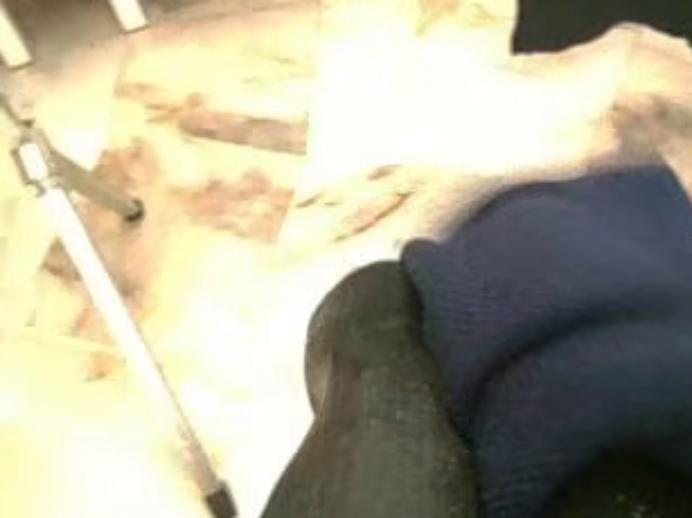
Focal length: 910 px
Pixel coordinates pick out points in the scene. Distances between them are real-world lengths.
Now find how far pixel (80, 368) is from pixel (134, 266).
About 14.4cm apart.
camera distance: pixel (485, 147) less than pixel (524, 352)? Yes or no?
No
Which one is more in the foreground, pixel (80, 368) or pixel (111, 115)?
Pixel (80, 368) is in front.
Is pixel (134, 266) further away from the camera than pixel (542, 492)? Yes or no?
Yes
